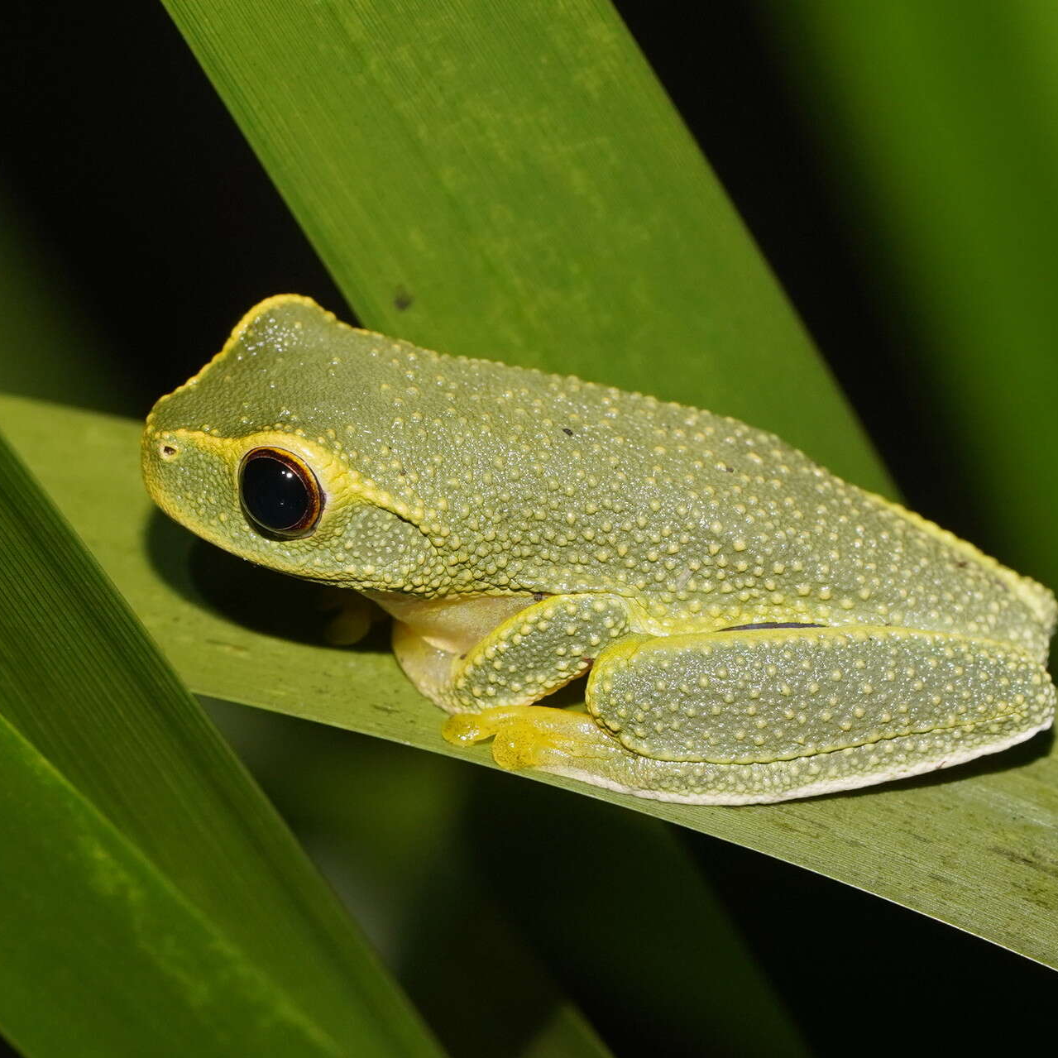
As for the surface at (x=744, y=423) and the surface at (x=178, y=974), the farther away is the surface at (x=744, y=423).
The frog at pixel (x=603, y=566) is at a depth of 6.2 cm.
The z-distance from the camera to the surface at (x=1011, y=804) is 5.7 cm.
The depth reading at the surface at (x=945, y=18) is 5.0 cm.
